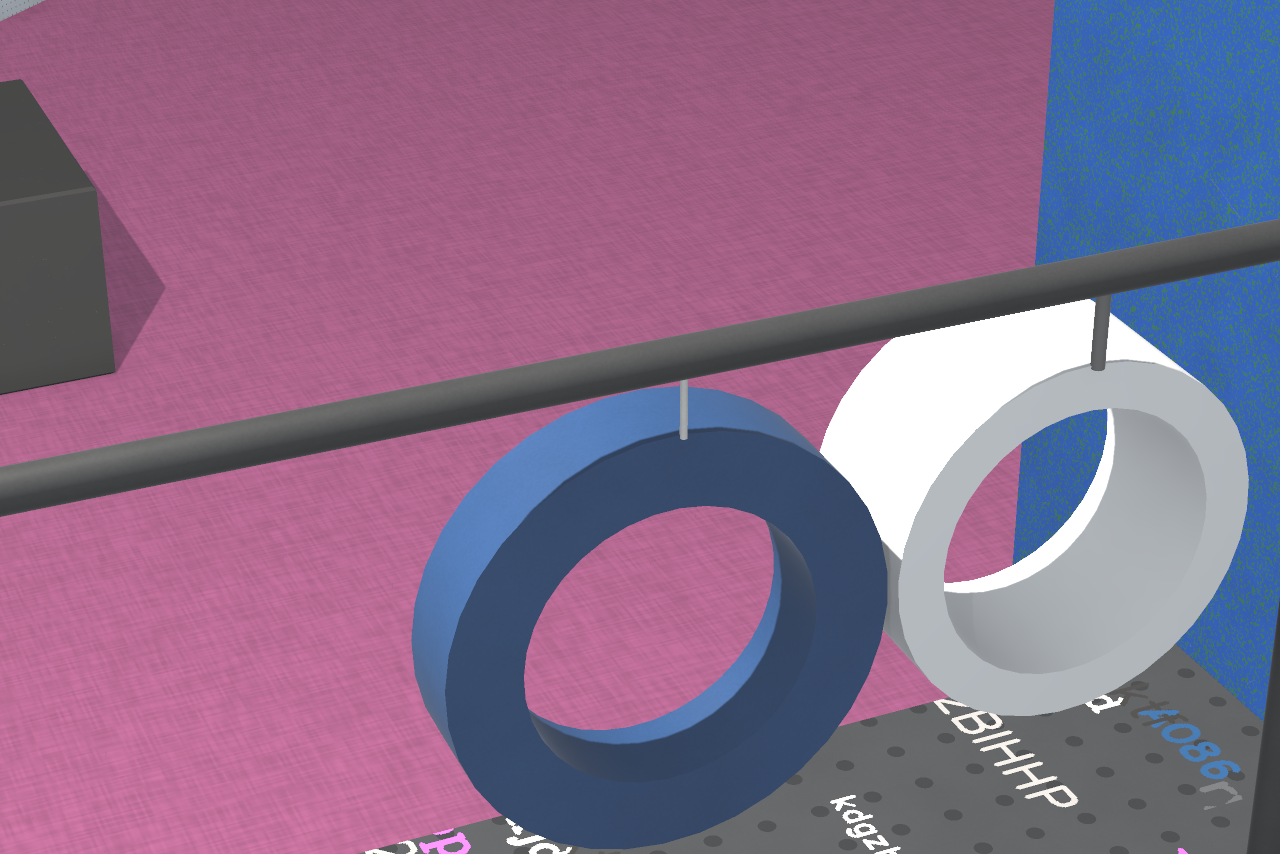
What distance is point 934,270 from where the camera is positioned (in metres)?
3.588

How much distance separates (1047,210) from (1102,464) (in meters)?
1.929

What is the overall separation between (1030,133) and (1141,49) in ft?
5.136

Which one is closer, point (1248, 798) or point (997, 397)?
point (997, 397)

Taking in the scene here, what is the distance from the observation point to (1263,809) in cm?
75.9

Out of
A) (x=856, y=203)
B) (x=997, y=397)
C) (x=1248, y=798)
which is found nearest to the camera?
(x=997, y=397)

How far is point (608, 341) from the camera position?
3409mm

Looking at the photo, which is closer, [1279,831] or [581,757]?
[581,757]

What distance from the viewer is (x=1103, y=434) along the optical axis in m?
2.629

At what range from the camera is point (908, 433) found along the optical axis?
26.63 inches

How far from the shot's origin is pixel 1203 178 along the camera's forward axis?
2.388m

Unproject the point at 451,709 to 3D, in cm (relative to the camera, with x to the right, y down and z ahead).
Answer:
(-4.4, 6.5, 63.5)

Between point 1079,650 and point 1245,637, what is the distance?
1.812 metres

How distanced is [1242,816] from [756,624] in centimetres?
186.2

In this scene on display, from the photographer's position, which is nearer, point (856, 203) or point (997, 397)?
point (997, 397)

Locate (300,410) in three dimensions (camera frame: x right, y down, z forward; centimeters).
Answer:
(-7.2, -0.4, 58.4)

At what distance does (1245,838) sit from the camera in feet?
3.182

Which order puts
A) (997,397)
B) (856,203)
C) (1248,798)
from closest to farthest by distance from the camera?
(997,397), (1248,798), (856,203)

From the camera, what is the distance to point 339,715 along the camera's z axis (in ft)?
8.847

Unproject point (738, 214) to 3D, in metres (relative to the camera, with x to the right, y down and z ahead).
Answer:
(0.134, -0.290, 3.745)

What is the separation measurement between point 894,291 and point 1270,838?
2790 millimetres

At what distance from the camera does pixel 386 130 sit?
4009 mm

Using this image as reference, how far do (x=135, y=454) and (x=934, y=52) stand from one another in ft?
12.477
